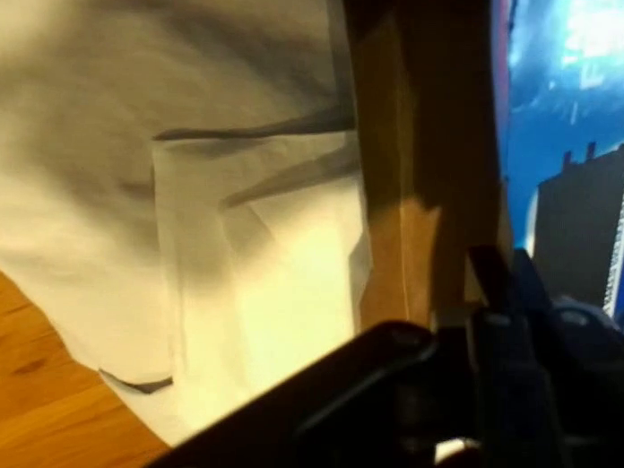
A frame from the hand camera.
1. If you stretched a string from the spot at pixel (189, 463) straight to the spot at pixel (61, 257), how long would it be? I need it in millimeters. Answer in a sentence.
The actual distance between the spot at pixel (189, 463) and the spot at pixel (61, 257) is close to 126mm.
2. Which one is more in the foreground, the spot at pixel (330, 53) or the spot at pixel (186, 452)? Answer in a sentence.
Measured from the camera, the closer of the spot at pixel (330, 53) and the spot at pixel (186, 452) is the spot at pixel (186, 452).
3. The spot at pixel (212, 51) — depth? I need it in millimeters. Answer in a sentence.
The distance from the camera to the spot at pixel (212, 51) is 181mm.
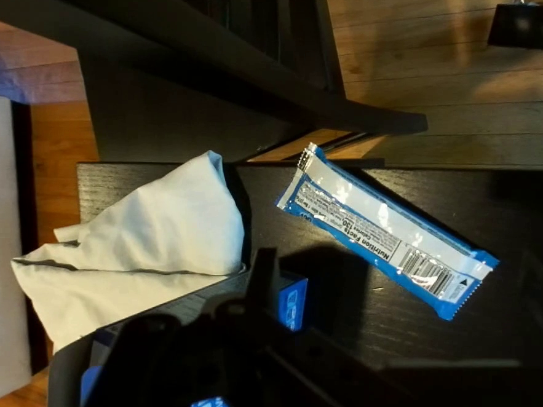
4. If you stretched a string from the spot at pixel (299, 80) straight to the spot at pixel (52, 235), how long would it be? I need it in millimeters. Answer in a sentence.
The actual distance between the spot at pixel (299, 80) and the spot at pixel (52, 235) is close to 1514mm.
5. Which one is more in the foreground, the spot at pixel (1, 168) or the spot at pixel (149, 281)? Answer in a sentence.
Measured from the camera, the closer of the spot at pixel (1, 168) and the spot at pixel (149, 281) is the spot at pixel (149, 281).
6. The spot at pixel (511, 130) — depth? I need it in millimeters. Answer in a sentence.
The distance from the camera to the spot at pixel (511, 130) is 911mm.
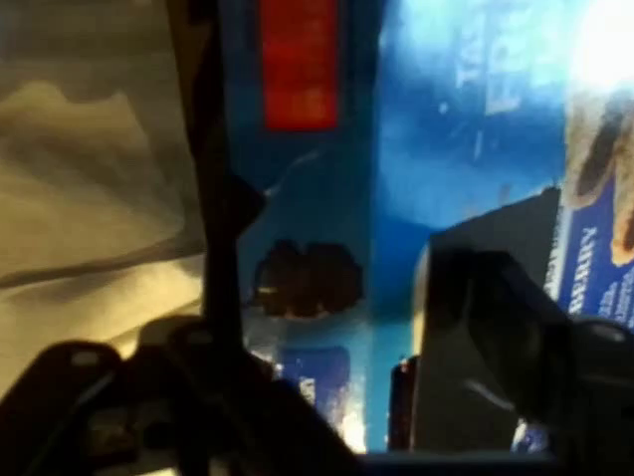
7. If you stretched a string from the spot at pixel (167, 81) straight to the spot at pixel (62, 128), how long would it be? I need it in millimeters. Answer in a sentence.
The actual distance between the spot at pixel (167, 81) and the spot at pixel (62, 128) is close to 25mm.
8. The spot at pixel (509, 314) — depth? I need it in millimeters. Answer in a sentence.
The distance from the camera to the spot at pixel (509, 314) is 148mm.
